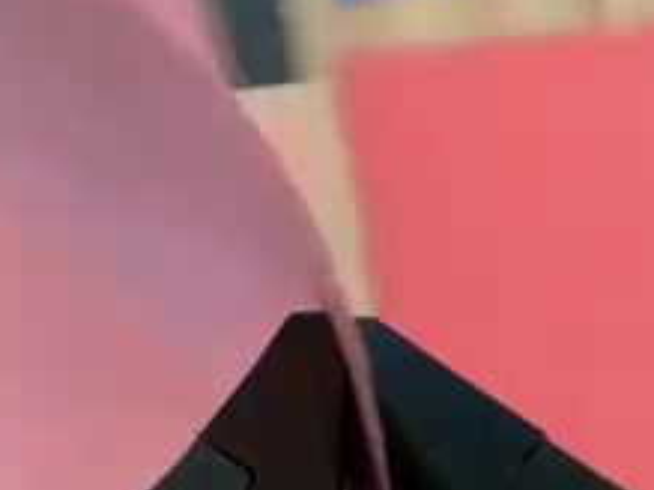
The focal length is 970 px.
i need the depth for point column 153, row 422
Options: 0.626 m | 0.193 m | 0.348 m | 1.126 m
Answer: 0.348 m
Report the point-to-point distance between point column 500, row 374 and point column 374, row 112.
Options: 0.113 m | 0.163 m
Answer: 0.113 m
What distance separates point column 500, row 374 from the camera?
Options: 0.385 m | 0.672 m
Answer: 0.385 m
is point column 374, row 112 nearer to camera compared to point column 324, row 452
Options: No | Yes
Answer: No
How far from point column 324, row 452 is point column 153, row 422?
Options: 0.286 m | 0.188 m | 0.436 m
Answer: 0.286 m
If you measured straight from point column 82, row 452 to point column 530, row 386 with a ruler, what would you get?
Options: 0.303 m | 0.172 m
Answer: 0.172 m
